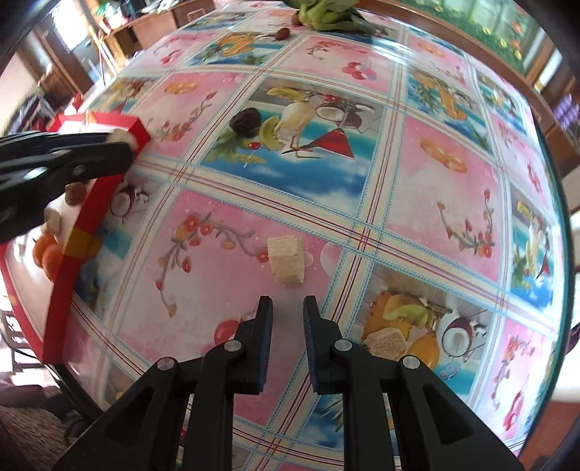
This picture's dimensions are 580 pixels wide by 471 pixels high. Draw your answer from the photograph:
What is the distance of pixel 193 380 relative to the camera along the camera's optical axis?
0.204 feet

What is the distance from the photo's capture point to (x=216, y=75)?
0.636ft

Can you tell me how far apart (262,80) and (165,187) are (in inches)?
5.74

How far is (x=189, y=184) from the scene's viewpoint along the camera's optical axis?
6.05 inches

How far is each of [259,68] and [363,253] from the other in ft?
0.745

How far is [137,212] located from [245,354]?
0.146 m

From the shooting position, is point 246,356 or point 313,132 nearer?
point 246,356

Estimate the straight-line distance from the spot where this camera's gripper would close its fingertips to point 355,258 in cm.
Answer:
5.0

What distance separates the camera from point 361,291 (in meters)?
0.129

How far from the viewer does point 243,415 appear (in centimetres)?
10.9

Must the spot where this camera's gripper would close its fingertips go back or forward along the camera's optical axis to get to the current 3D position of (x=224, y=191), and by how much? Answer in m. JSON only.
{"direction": "forward", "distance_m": 0.021}

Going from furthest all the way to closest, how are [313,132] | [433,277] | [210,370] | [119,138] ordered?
1. [313,132]
2. [433,277]
3. [119,138]
4. [210,370]

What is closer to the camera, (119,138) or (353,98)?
(119,138)

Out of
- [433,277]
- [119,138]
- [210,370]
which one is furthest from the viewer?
[433,277]

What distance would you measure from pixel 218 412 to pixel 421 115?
26.4 cm

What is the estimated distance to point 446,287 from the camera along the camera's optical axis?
12.7 cm

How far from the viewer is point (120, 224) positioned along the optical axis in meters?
0.148

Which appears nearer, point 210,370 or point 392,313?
point 210,370

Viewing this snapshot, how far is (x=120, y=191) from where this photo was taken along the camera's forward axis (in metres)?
0.157

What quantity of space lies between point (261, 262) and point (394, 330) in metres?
0.094

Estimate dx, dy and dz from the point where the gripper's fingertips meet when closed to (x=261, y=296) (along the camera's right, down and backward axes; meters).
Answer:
(-0.015, -0.009, 0.010)

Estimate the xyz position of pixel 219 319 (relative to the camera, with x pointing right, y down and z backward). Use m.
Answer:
(-0.041, 0.046, -0.127)

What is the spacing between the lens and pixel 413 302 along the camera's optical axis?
126 mm

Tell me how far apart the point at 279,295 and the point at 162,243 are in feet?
0.296

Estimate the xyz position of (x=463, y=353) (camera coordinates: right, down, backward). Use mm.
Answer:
(130, 80, -112)

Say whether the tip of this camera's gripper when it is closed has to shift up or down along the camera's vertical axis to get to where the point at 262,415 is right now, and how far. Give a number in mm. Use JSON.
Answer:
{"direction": "down", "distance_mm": 69}

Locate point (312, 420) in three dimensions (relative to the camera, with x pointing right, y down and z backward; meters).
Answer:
(0.015, 0.109, -0.107)
